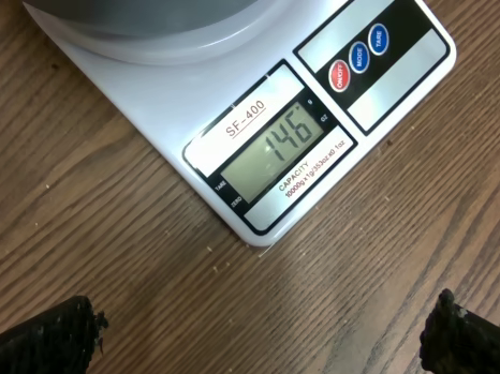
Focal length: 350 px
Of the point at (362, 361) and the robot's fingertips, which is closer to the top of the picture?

the robot's fingertips

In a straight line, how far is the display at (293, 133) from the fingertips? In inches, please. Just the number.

3.8

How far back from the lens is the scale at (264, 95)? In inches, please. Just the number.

6.5

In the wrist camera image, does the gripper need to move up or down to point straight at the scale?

up

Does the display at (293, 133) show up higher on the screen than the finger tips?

yes

